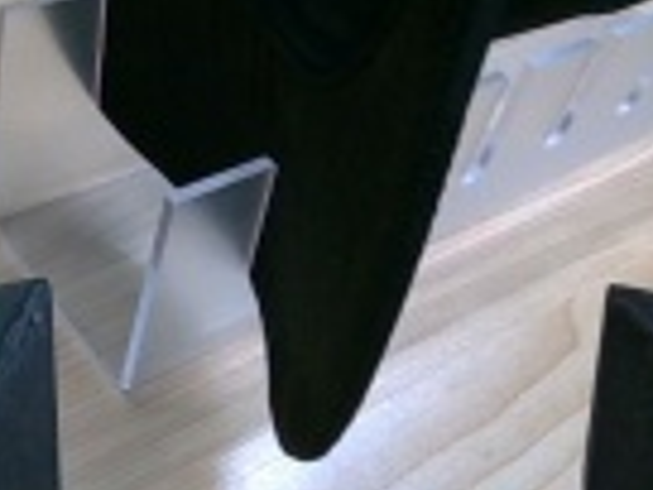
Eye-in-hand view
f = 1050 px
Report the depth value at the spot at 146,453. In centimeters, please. 24
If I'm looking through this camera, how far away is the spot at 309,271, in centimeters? 18
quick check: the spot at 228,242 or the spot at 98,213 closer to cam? spot at 228,242
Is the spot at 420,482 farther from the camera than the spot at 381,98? yes
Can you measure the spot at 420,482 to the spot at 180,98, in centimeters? 11
